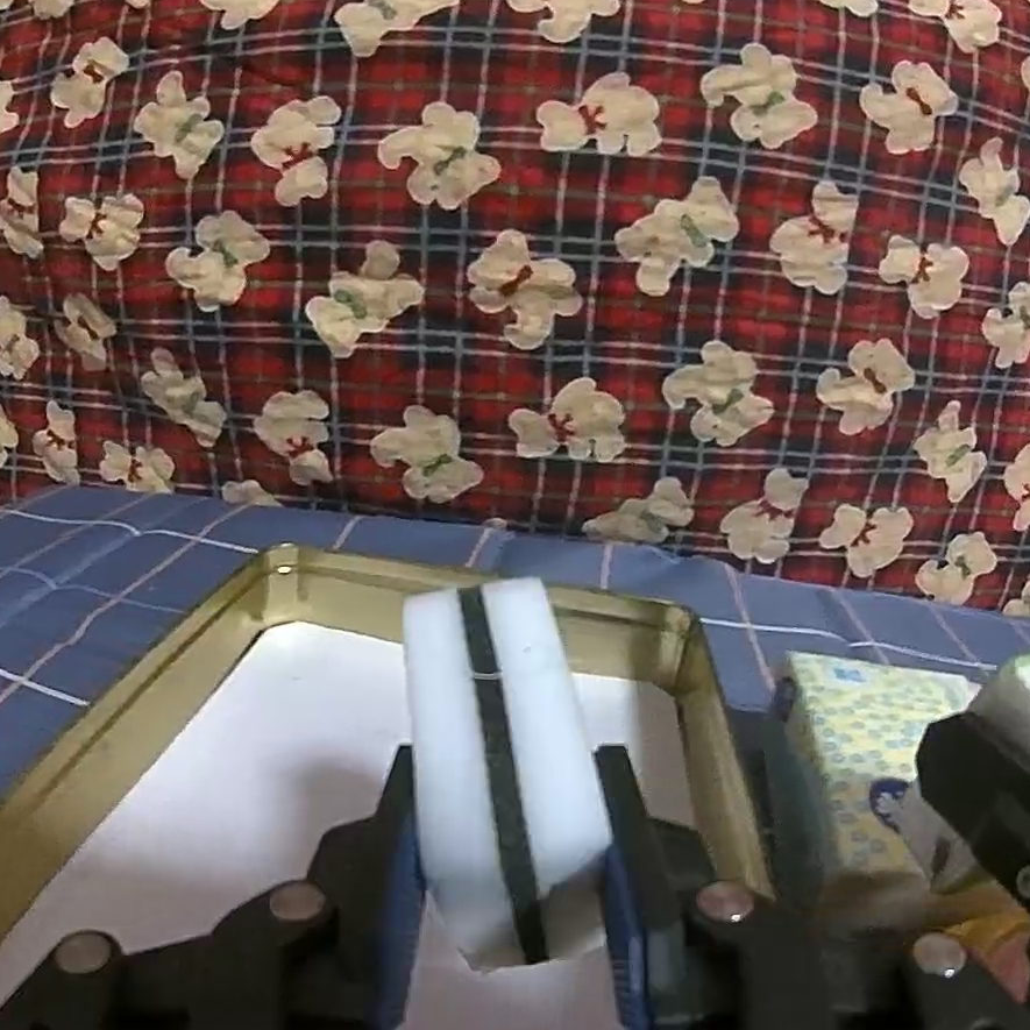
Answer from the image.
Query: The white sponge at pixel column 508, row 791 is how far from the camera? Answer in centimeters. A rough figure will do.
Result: 10cm.
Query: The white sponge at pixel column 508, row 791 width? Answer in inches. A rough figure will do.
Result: 1in.
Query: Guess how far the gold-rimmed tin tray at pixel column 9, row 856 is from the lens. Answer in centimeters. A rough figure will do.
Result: 14cm.
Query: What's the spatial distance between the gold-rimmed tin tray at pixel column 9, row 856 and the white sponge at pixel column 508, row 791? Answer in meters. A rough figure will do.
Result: 0.15m.
